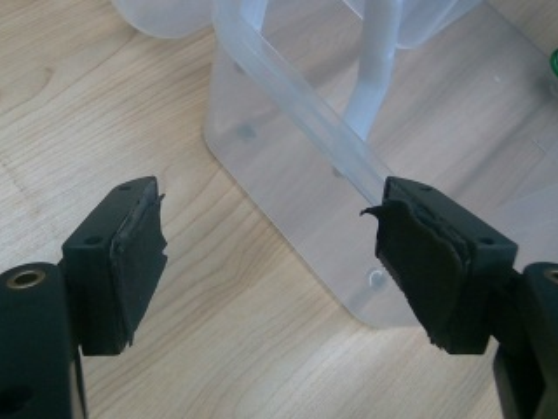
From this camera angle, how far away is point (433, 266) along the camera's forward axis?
86 mm

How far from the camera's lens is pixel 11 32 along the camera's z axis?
22.2 centimetres

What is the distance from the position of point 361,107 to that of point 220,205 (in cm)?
11.3

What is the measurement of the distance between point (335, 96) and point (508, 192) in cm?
14.2

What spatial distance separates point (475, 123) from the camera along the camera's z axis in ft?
0.988

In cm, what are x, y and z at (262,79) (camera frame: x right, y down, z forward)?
(-0.6, -4.9, 14.3)

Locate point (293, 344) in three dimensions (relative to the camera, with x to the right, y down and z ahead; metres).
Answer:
(0.008, 0.073, 0.206)

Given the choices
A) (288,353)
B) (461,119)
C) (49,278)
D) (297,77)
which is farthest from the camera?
(461,119)

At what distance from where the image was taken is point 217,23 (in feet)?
0.478

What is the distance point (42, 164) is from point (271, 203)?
0.131m

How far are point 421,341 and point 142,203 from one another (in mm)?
197

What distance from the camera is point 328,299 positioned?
22.0 centimetres

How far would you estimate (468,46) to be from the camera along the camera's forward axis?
1.086 ft

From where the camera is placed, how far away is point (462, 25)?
1.114 ft

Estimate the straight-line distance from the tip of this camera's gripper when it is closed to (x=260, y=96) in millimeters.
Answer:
74

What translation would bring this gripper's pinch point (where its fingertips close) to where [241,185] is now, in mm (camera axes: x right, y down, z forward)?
(-18, -10, 122)

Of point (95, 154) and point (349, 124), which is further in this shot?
point (95, 154)

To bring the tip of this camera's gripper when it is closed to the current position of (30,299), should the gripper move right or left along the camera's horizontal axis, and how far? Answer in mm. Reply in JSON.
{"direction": "left", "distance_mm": 37}

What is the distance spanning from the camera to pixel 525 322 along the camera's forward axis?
6.8 centimetres

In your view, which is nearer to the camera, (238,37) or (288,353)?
(238,37)

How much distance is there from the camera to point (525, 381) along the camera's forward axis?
0.224 ft

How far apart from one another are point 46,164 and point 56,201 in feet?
0.076

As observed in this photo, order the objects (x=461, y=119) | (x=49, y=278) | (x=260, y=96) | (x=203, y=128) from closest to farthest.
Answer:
(x=49, y=278) < (x=260, y=96) < (x=203, y=128) < (x=461, y=119)

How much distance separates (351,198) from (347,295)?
68mm

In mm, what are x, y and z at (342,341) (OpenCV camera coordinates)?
(35, 73, 214)

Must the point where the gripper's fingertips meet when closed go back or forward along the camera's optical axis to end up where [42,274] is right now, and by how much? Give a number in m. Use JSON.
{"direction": "back", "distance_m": 0.041}

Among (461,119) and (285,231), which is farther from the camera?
(461,119)
